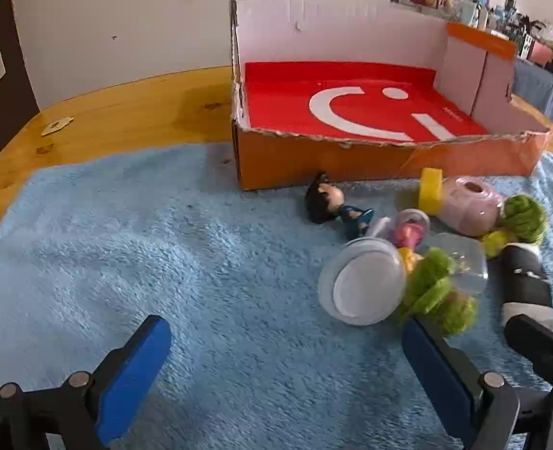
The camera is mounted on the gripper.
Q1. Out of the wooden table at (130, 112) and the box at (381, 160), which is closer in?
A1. box

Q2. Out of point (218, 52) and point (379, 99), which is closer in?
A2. point (379, 99)

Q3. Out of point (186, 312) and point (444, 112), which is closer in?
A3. point (186, 312)

